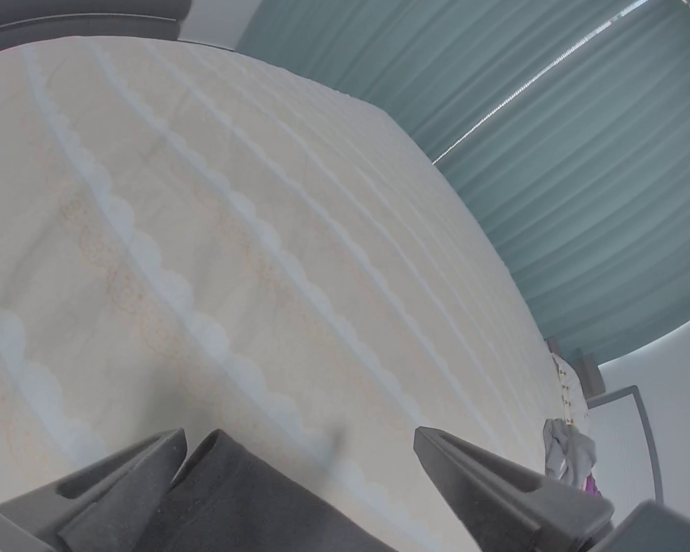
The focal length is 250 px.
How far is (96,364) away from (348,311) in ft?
0.531

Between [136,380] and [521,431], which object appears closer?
[136,380]

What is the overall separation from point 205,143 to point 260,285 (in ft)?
0.465

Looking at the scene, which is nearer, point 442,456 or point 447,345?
point 442,456

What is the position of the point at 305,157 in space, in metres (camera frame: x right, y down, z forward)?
(-0.042, -0.138, 0.280)

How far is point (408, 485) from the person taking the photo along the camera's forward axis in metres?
0.146

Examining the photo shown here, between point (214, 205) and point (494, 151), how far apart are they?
1.549 metres

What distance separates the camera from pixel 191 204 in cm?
14.3

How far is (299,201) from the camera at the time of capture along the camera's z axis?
22.4cm

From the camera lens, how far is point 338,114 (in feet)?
1.644

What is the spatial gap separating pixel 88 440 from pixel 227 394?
0.066 m

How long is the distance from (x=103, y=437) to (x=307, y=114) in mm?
458

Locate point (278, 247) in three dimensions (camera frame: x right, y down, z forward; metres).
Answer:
(-0.046, -0.021, 0.176)

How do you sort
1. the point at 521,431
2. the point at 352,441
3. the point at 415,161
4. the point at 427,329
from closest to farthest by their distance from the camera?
the point at 352,441, the point at 427,329, the point at 521,431, the point at 415,161

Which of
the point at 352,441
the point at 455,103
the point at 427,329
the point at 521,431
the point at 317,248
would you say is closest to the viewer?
the point at 352,441

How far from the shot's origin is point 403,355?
8.36 inches

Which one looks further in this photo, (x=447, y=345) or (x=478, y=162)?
(x=478, y=162)

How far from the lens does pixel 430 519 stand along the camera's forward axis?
141 millimetres

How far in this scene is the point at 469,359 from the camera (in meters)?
0.306

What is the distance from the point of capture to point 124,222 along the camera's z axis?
106 millimetres

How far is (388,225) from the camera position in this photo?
12.88 inches

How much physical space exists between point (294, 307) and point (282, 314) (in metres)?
0.011

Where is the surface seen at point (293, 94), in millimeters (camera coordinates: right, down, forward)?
(-79, -327, 401)
